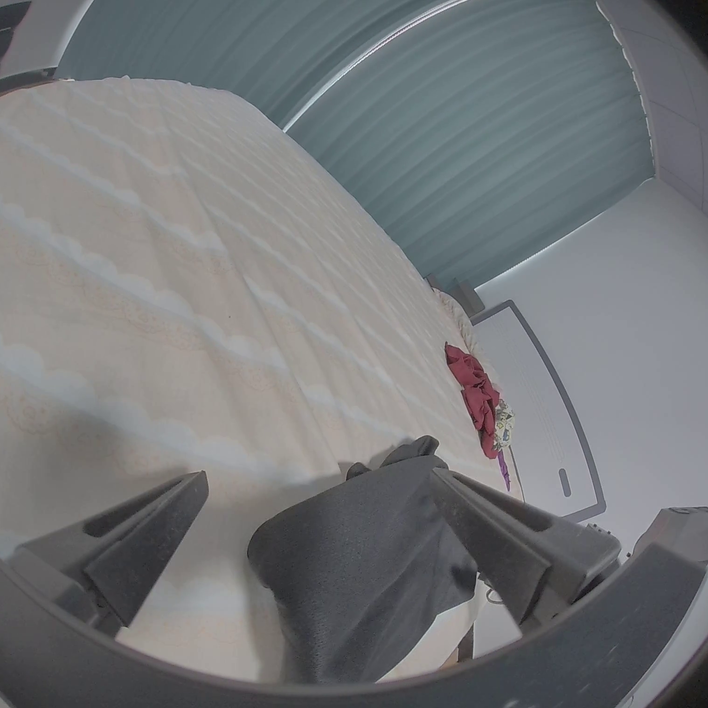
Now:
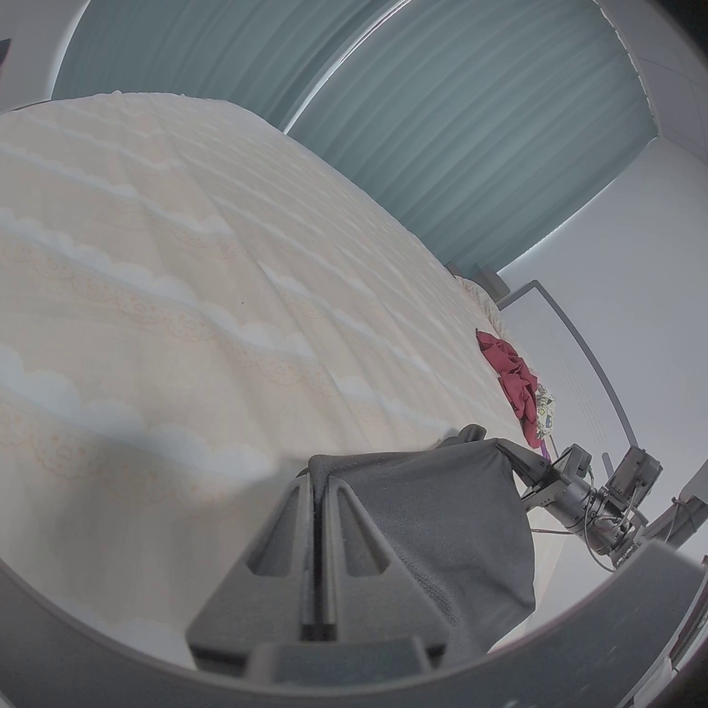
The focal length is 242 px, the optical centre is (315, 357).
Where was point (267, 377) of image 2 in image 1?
[246, 383]
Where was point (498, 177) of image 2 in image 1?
[487, 198]
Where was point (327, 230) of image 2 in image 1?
[311, 243]
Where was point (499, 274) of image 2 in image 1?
[477, 290]
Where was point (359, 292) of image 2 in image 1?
[333, 306]
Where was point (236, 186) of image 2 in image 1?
[231, 195]
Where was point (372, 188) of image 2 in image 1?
[363, 194]
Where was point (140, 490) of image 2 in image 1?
[144, 470]
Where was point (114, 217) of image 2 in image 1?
[120, 226]
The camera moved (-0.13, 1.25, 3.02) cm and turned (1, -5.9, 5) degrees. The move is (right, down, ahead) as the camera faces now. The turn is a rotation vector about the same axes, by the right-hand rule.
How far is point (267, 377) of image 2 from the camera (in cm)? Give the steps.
In image 1: (246, 383)
Lens distortion: small
Corrected for the turn = (246, 383) rotated by (-1, 5.9, -5) degrees = (275, 391)
Parallax in y = 391 - 377 = 14 px
Pixels from centre = 391 - 357 = 34 px
Depth = (focal length · move down - pixels from centre · move ahead) / parallax = (242 · 1.25 - 34 · 3.02) / 14 = (302.5 - 102.68) / 14 = 199.82 / 14 = 14.3 cm
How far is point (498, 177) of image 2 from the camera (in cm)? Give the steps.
In image 1: (487, 198)
Lens distortion: too large to triangulate
Depth ≈ 107.1 cm
